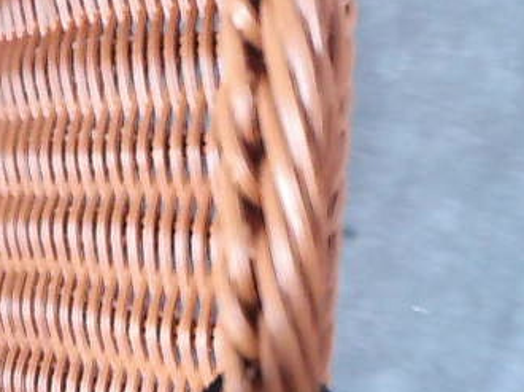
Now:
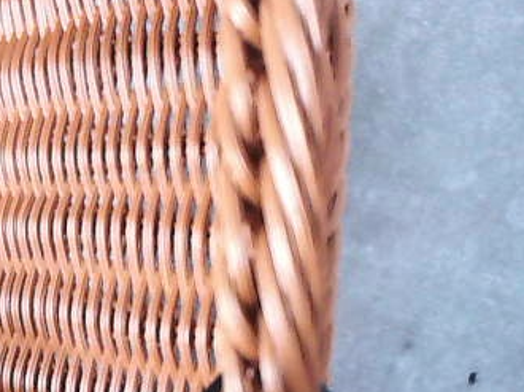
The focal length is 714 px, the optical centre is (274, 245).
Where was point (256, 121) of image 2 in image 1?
moved
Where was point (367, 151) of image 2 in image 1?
hidden
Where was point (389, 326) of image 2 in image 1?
hidden
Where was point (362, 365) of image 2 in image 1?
hidden
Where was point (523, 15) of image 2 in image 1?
out of view
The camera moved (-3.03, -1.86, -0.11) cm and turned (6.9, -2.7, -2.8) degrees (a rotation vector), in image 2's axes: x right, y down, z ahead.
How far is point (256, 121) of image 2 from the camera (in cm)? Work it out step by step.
Same point in image 1: it moved, so can't triangulate
Depth by eye ~ 8.7 cm
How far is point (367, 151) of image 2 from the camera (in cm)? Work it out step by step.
Same point in image 1: hidden, so can't triangulate
Depth by eye ~ 27.6 cm
